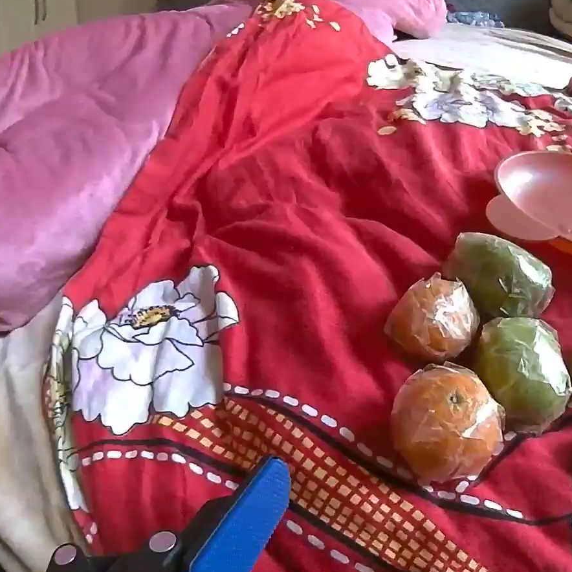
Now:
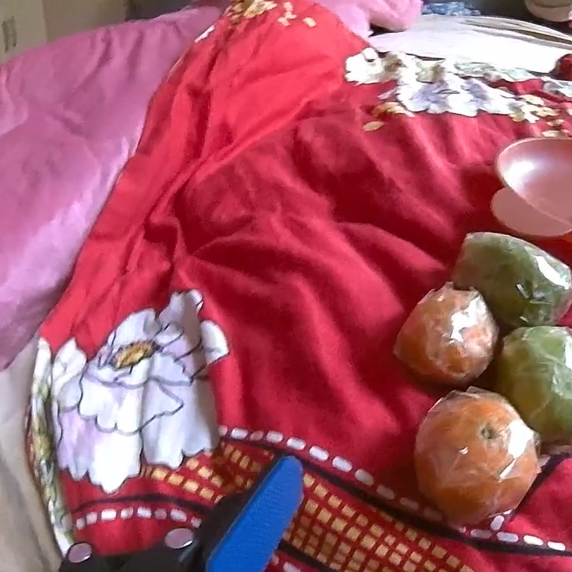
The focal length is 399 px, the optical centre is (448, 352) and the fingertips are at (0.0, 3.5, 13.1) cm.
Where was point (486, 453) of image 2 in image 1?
[452, 415]
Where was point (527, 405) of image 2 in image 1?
[496, 382]
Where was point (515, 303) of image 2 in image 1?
[496, 296]
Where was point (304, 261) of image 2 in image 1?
[312, 247]
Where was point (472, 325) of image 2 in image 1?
[454, 311]
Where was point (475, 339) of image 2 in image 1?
[456, 323]
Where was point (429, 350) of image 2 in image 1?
[414, 328]
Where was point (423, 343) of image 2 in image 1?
[409, 323]
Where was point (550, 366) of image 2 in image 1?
[519, 350]
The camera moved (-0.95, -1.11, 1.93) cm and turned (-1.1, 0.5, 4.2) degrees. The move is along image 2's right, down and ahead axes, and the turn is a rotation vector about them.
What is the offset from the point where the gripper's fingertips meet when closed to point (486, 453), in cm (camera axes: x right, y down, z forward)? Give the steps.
In image 1: (452, 415)
Lens distortion: small
With the camera's turn undone = (452, 415) rotated by (1.1, -0.5, -4.2) degrees = (453, 407)
Shift in y = 407 - 453 = -46 px
Pixels from centre = 407 - 352 = 55 px
Depth = (focal length · move down - pixels from centre · move ahead) / shift = (399 · (-1.11) - 55 · 1.93) / (-46) = (-442.89 - 106.15) / (-46) = -549.04 / (-46) = 11.9 cm
Right of the camera = (x - centre x) · depth / focal length = (486 - 448) · 11.9 / 399 = 1.1 cm
Down from the camera = (y - centre y) · depth / focal length = (453 - 352) · 11.9 / 399 = 3.0 cm
From the fingertips = (right, down, depth) - fingertips = (1.1, 3.0, 11.9) - (0.0, 3.5, 13.1) = (1.1, -0.5, -1.2) cm
Would the fingertips close on that exact spot? yes
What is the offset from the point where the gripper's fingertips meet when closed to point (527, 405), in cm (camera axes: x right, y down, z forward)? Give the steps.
In image 1: (496, 382)
Lens distortion: small
With the camera's turn undone = (496, 382) rotated by (1.1, -0.5, -4.2) degrees = (494, 371)
Shift in y = 371 - 405 = -34 px
Pixels from centre = 371 - 352 = 19 px
Depth = (focal length · move down - pixels from centre · move ahead) / shift = (399 · (-1.11) - 19 · 1.93) / (-34) = (-442.89 - 36.67) / (-34) = -479.56 / (-34) = 14.1 cm
Right of the camera = (x - centre x) · depth / focal length = (527 - 448) · 14.1 / 399 = 2.8 cm
Down from the camera = (y - centre y) · depth / focal length = (405 - 352) · 14.1 / 399 = 1.9 cm
From the fingertips = (right, down, depth) - fingertips = (2.8, 1.9, 14.1) - (0.0, 3.5, 13.1) = (2.8, -1.6, 1.0) cm
Would the fingertips close on that exact spot? maybe
